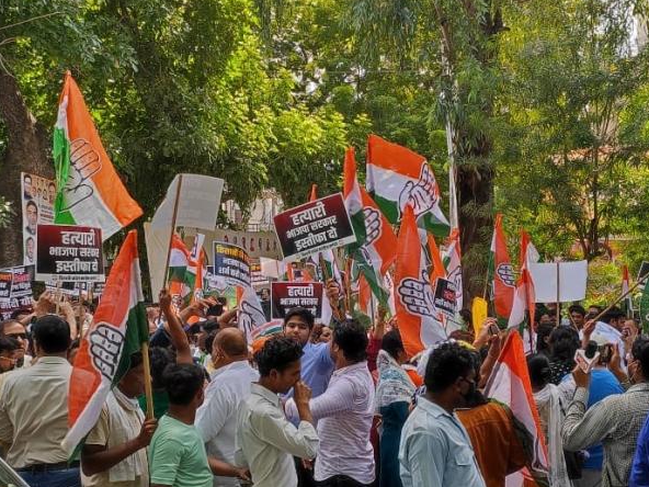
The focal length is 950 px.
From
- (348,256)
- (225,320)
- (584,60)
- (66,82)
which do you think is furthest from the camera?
(584,60)

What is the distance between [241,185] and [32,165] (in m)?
5.65

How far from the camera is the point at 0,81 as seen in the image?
1579cm

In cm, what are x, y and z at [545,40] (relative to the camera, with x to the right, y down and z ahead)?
(360, -331, 1547)

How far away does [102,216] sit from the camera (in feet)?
21.1

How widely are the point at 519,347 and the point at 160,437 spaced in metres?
1.89

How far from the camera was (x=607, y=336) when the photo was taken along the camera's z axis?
8258 mm

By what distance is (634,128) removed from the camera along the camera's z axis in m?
15.4

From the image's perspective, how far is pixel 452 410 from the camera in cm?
403

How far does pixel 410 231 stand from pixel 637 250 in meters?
12.4

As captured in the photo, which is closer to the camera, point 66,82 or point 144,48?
point 66,82

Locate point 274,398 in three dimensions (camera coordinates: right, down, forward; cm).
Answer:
(-25, 77, 471)

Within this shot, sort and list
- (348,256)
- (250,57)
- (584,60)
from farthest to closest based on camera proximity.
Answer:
1. (250,57)
2. (584,60)
3. (348,256)

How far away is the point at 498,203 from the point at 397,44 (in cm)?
650

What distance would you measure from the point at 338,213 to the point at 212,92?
1157cm

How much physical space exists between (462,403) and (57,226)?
3453 mm

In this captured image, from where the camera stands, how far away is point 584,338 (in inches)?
283

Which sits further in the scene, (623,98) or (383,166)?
(623,98)

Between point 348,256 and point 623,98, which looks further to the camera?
point 623,98

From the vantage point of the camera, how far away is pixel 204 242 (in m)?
13.9

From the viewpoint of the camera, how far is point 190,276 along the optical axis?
38.0 feet

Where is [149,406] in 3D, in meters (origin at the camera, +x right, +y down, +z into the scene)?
(-0.85, 0.79, 4.64)

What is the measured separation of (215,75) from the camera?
1918cm
